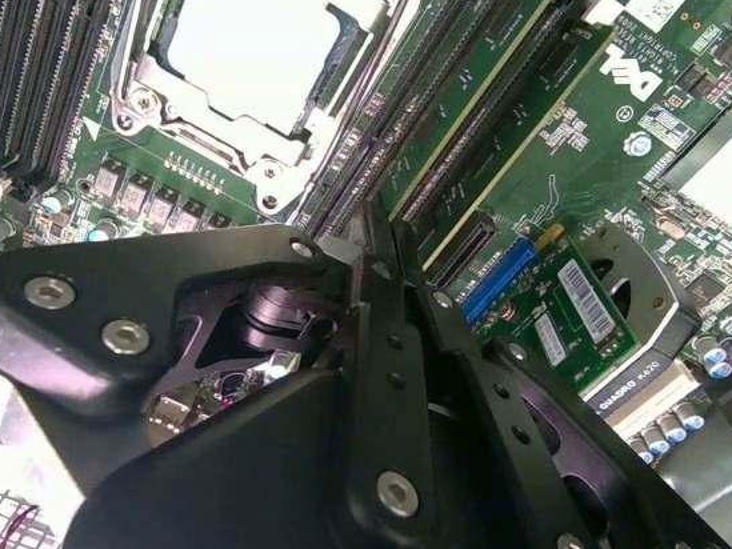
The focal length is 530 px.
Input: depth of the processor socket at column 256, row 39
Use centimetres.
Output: about 15.3 cm
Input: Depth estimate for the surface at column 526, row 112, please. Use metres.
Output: about 0.150 m
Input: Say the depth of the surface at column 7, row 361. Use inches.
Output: about 2.6 in
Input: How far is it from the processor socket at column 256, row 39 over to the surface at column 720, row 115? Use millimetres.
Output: about 145 mm
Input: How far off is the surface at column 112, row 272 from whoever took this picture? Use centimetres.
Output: about 8.1 cm
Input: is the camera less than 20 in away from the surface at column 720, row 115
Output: yes
